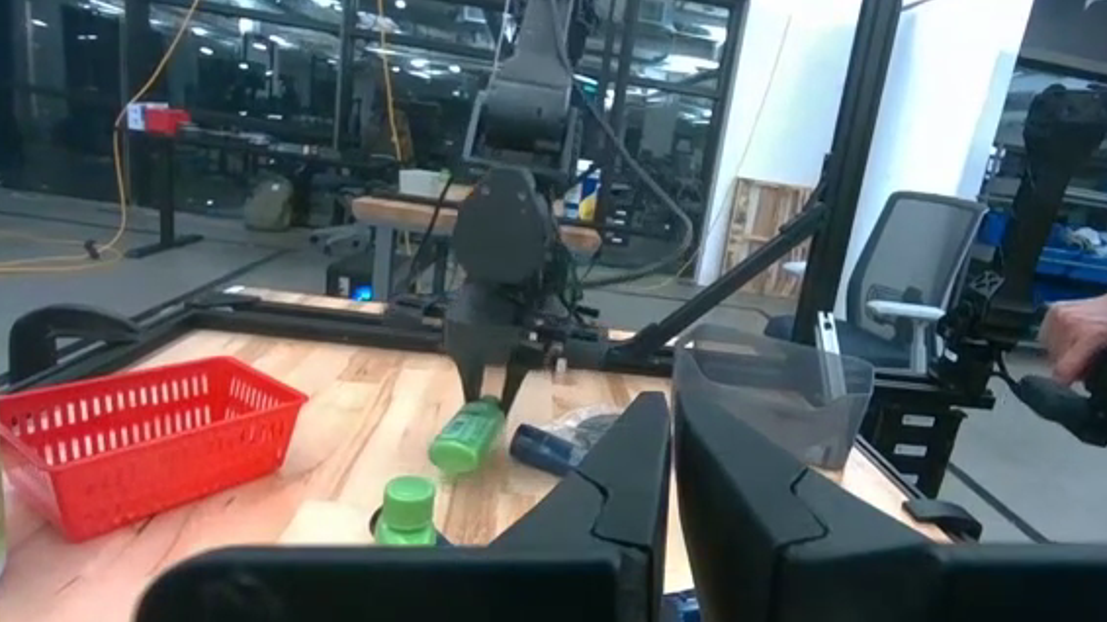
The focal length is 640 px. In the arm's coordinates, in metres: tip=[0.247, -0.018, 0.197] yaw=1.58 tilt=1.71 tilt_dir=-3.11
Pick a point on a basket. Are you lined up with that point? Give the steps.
Basket: at (137, 448)
Going straight down, the gripper lands: below the image
Offset right in the image ≈ -0.268 m
Offset up in the image ≈ 0.231 m
Image right, in the arm's axes = (cos(yaw), sin(yaw)) = (cos(1.58), sin(1.58)) = (-0.009, 1.000)
Image up, in the arm's axes = (-sin(yaw), cos(yaw)) = (-1.000, -0.009)
Move = offset right × image right + offset up × image up = -0.268 × (-0.009, 1.000) + 0.231 × (-1.000, -0.009) = (-0.229, -0.270) m
New position = tip + move = (0.247, -0.018) + (-0.229, -0.270) = (0.018, -0.288) m
Length of the move = √((-0.229)² + (-0.270)²) = 0.354 m
Lined up (within 0.02 m)? 0.354 ≥ 0.02, so no
